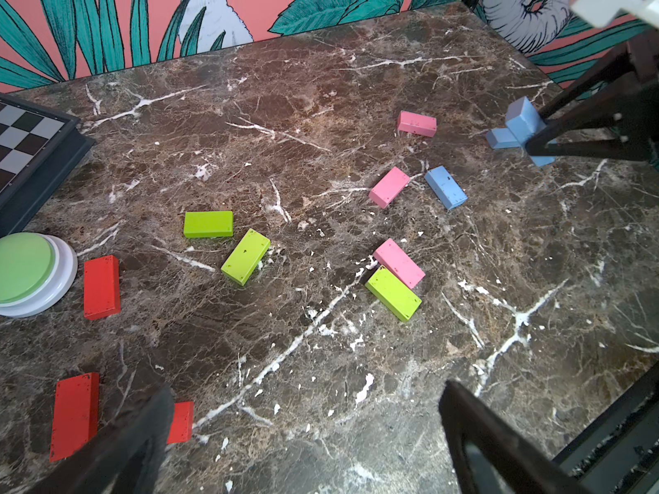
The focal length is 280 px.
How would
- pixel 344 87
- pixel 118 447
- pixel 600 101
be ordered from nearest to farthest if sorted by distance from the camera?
pixel 118 447 < pixel 600 101 < pixel 344 87

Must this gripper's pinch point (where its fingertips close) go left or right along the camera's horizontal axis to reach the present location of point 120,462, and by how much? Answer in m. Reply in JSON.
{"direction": "left", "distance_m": 0.044}

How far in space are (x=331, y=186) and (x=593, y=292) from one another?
1.225 ft

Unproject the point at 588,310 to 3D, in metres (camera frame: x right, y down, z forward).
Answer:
(0.331, 0.075, 0.390)

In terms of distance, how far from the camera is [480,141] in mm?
492

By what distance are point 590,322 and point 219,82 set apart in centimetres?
62.7

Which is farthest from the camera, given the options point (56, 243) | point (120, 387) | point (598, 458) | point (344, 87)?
point (344, 87)

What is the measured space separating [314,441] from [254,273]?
0.175m

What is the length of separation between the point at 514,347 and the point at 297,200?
31.6 centimetres

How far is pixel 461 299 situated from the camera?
1.199 feet

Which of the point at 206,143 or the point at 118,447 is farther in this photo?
the point at 206,143

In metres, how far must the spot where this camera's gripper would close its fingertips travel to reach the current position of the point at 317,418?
0.219

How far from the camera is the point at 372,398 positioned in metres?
0.301

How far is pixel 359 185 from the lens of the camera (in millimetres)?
411

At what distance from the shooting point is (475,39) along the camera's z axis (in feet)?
2.054

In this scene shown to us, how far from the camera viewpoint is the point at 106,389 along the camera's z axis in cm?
25.7

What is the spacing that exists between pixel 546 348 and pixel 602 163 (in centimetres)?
36.0

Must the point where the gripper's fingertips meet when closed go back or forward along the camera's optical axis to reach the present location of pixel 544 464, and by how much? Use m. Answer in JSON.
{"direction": "back", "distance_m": 0.030}

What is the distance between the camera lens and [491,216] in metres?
0.428

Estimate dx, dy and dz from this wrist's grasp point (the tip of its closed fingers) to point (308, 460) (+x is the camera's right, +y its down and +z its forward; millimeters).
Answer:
(-12, 143, 172)

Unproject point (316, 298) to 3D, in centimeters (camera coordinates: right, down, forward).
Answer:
(-1.8, 5.7, 33.2)

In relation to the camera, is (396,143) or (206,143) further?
(396,143)

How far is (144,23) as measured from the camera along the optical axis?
424 millimetres

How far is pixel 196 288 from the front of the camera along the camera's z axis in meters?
0.310

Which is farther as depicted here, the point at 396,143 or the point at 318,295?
the point at 396,143

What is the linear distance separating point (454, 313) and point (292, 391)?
212 millimetres

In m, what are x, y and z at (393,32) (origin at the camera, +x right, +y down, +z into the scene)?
(0.134, -0.427, 0.591)
